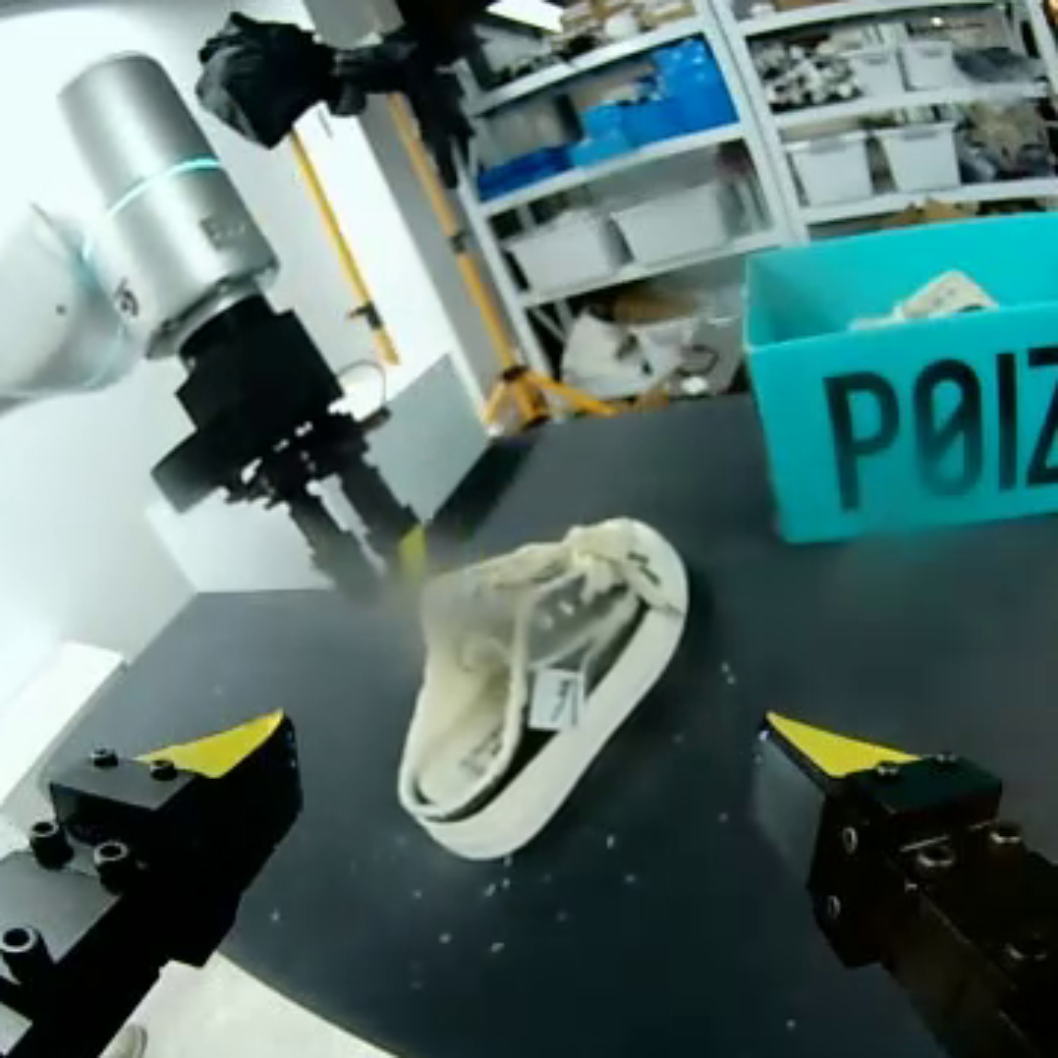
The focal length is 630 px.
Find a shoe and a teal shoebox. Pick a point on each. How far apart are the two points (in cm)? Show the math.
Shoe: pixel (543, 652), depth ≈ 33.6 cm
Teal shoebox: pixel (1000, 417), depth ≈ 31.8 cm
Difference across the image ≈ 32.7 cm
Depth difference = 33.6 − 31.8 = 1.8 cm
Total distance = √(difference across the image² + depth difference²) = √(32.7² + 1.8²) = 32.7 cm
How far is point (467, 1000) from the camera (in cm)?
23.5
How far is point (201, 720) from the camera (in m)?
0.527
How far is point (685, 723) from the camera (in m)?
0.344
